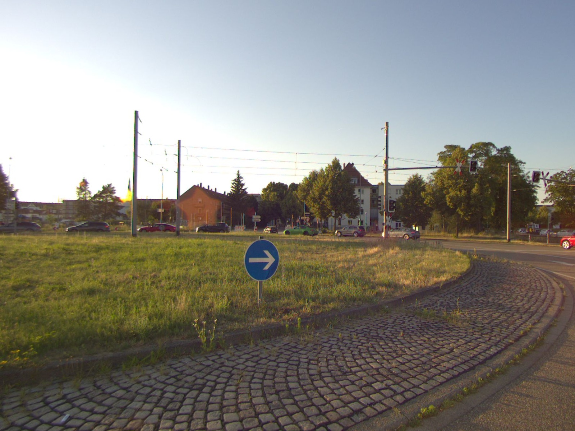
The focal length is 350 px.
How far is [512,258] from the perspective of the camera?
562 inches

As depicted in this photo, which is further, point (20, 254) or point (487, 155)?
point (487, 155)

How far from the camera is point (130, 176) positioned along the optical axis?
24.6 meters

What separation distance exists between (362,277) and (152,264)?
15.7 ft

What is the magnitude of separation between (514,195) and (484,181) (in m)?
14.7

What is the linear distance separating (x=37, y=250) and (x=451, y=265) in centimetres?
1210

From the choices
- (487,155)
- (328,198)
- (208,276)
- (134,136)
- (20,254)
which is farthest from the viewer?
(328,198)

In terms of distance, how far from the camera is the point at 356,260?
426 inches

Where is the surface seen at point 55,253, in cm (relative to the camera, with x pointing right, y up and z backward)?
(-661, -105, -1036)

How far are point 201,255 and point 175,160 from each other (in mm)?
25075

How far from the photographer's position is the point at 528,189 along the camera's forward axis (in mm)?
55561

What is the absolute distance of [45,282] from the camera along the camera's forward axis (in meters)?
6.28

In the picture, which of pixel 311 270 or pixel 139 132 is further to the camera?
pixel 139 132

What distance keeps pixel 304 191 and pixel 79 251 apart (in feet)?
194

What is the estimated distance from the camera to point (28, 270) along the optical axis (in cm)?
760

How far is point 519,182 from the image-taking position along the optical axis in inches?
2224

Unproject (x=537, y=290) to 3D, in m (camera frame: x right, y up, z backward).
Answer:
(5.27, -1.53, -7.22)

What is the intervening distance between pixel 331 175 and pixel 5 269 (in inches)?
2025

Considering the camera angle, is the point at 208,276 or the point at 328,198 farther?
the point at 328,198

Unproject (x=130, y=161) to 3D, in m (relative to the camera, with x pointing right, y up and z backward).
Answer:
(-10.77, 3.61, -24.86)

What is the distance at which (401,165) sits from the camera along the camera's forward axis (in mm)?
26308

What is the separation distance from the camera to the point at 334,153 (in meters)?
59.1

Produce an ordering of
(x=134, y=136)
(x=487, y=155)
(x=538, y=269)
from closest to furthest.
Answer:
1. (x=538, y=269)
2. (x=134, y=136)
3. (x=487, y=155)
